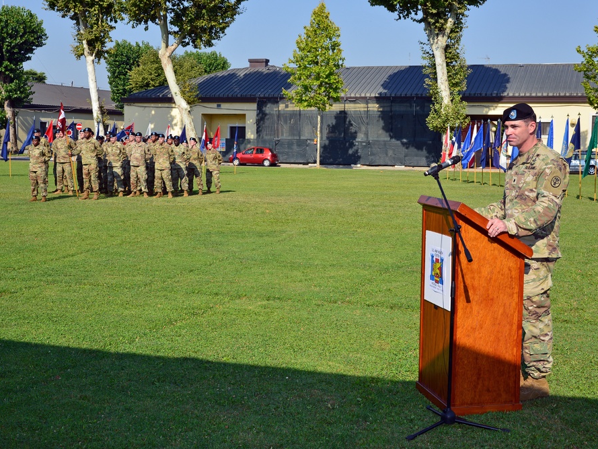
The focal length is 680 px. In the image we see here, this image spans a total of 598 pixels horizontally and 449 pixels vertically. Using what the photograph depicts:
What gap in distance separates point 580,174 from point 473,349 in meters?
18.8

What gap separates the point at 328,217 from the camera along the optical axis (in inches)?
642

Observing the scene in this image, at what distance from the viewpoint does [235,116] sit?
5681 cm

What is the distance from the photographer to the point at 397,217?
1634cm

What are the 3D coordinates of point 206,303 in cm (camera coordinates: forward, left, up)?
(770, 105, -90)

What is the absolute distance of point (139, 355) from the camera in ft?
19.0

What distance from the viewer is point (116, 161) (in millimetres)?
22411

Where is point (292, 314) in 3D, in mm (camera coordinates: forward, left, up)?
(7215, 71, -957)

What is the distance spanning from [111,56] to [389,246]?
68.3m

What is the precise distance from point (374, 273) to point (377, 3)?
33693 mm

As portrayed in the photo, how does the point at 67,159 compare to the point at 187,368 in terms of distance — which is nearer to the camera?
the point at 187,368

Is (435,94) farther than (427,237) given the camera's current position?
Yes

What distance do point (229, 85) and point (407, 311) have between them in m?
51.9

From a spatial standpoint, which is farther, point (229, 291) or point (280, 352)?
point (229, 291)

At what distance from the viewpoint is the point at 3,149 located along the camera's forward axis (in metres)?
29.6

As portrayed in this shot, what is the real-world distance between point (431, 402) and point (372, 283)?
416 cm

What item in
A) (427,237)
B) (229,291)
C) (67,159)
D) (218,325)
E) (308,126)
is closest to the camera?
(427,237)

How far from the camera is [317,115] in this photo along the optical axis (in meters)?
52.6

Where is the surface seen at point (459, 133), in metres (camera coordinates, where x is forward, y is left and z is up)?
(31.01, -7.29, 4.13)

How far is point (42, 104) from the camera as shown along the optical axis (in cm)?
7248

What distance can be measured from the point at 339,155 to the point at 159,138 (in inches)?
1262

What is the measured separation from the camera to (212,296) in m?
8.08

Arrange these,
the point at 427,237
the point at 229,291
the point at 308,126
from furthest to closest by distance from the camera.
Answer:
the point at 308,126 > the point at 229,291 > the point at 427,237
